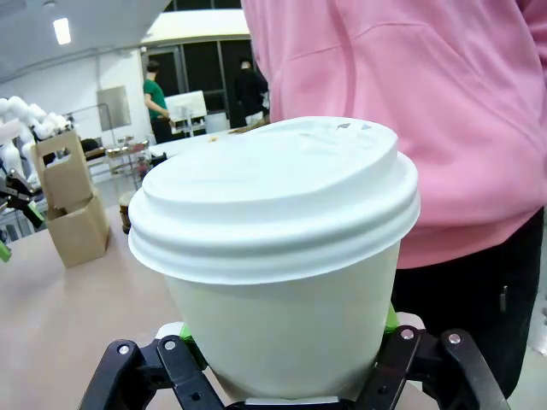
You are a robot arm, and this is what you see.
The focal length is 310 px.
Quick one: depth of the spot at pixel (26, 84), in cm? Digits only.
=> 416.1
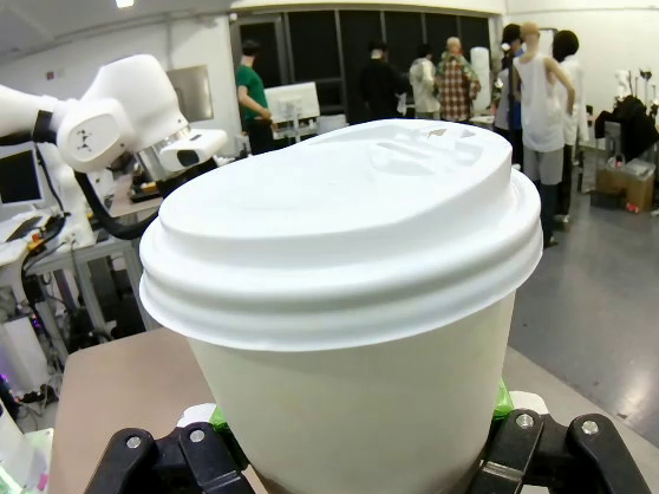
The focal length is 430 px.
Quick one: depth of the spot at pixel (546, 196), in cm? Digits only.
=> 298.2
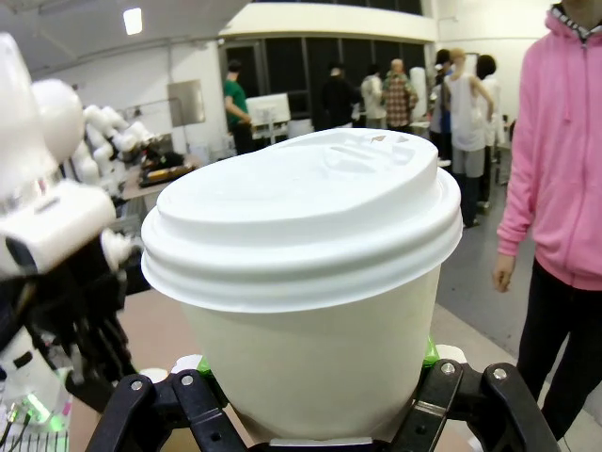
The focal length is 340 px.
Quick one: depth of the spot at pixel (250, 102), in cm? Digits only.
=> 460.8
